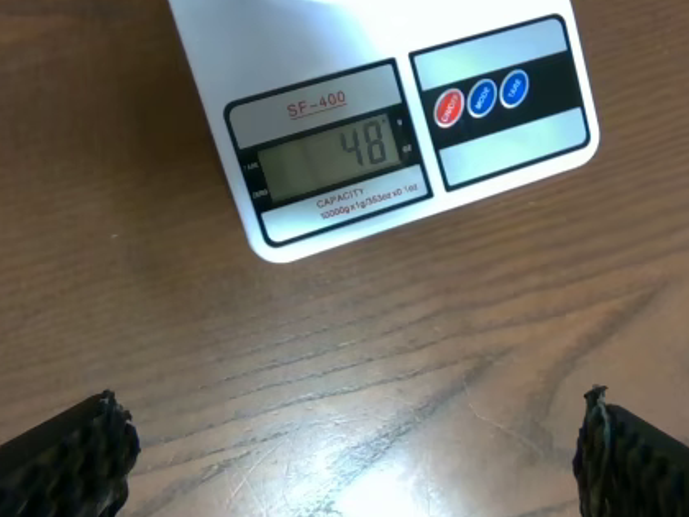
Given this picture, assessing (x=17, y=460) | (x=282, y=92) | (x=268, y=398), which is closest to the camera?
(x=17, y=460)

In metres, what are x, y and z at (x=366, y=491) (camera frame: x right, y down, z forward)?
(0.009, 0.096, 0.220)

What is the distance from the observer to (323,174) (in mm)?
201

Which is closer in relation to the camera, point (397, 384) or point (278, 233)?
point (278, 233)

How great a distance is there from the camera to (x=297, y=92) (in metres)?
0.195

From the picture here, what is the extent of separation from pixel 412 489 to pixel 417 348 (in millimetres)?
59

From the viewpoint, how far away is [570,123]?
0.215m

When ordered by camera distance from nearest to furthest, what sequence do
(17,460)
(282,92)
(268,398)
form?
(17,460), (282,92), (268,398)

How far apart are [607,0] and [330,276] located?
0.586 feet

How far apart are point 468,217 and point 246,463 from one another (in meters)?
0.135

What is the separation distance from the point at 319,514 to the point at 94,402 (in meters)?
0.155

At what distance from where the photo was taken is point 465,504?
8.91 inches

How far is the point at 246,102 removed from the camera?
0.632 ft

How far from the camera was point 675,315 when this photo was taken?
240mm

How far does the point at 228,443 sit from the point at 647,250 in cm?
20.1

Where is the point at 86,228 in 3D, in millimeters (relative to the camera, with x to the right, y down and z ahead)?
(-98, -11, 205)

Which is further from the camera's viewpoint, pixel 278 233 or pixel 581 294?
pixel 581 294

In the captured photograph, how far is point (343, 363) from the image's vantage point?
21.9cm

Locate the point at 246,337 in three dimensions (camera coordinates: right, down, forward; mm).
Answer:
(-39, 31, 214)

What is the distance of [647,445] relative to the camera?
0.078m

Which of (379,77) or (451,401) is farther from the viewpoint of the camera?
(451,401)

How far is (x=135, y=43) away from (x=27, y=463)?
180mm

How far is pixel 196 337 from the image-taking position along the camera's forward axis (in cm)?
21.1
